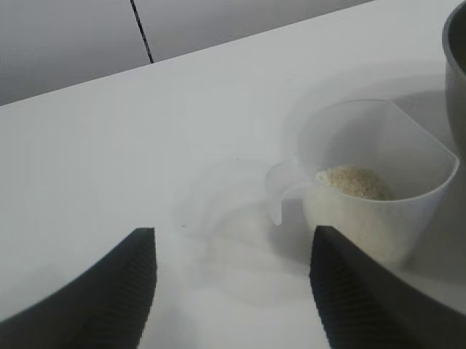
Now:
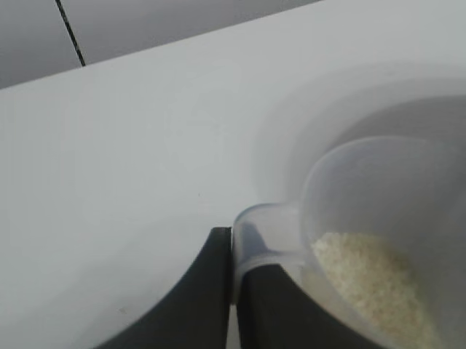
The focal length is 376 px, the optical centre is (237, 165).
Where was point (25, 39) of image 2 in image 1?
[105, 38]
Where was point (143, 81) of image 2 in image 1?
[198, 73]
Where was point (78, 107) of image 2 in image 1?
[147, 93]
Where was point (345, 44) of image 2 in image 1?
[368, 42]
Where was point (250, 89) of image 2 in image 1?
[282, 79]
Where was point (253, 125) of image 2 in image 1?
[282, 109]
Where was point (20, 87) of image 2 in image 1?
[103, 77]
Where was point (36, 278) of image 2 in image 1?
[123, 210]
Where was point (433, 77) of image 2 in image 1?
[440, 71]
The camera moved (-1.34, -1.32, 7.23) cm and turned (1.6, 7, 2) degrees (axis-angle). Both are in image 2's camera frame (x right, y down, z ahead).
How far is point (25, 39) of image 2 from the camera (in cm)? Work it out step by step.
In image 1: (105, 38)
Lens distortion: small
Without the rotation = (105, 38) rotated by (-1.6, -7, -2) degrees = (48, 49)
Parallax in x = 48 - 25 = 23 px
Pixels from centre = 48 - 237 = -189 px
Depth = (focal length · move right - pixels from centre · move ahead) / parallax = (376 · (-1.34) - (-189) · 7.23) / 23 = (-503.84 - (-1366.47)) / 23 = 862.63 / 23 = 37.5 cm
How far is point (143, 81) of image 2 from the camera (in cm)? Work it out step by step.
In image 1: (198, 73)
Lens distortion: small
Without the rotation = (198, 73) rotated by (-1.6, -7, -2) degrees = (148, 85)
Parallax in x = 148 - 143 = 5 px, too small to triangulate
Estimated depth ≈ 31.9 cm
